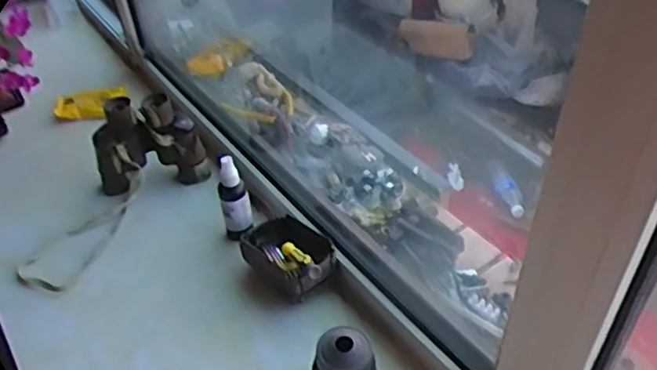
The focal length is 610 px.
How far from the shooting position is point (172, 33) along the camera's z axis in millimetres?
1242

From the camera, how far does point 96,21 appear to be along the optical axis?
4.406 feet

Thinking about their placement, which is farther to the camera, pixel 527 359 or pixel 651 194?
pixel 527 359

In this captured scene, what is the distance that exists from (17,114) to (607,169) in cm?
104.3

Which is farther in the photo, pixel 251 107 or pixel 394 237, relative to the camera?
pixel 251 107

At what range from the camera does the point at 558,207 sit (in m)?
0.406

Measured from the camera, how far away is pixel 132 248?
870 millimetres

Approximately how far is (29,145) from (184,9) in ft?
1.855

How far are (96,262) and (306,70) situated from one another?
0.480 meters

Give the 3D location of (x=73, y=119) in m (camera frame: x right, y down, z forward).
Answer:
(-0.458, -0.118, 1.099)

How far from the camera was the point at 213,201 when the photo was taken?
3.009 ft

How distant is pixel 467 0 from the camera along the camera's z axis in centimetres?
205.3

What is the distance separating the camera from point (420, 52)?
1.959m

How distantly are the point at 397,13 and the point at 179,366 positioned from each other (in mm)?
1739

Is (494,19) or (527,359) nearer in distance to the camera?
(527,359)

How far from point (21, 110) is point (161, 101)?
15.88 inches

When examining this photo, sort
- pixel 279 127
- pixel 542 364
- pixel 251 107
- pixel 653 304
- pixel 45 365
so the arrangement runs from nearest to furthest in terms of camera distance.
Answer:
pixel 542 364
pixel 45 365
pixel 279 127
pixel 251 107
pixel 653 304

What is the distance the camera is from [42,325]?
74.7 centimetres

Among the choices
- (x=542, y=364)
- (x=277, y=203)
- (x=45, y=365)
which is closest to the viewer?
(x=542, y=364)

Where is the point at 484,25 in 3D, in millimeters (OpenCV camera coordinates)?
(515, -528, 2024)

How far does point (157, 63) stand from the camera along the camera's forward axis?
3.859 feet

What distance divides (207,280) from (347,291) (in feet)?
0.646

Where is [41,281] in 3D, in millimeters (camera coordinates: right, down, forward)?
(-381, 128, 812)
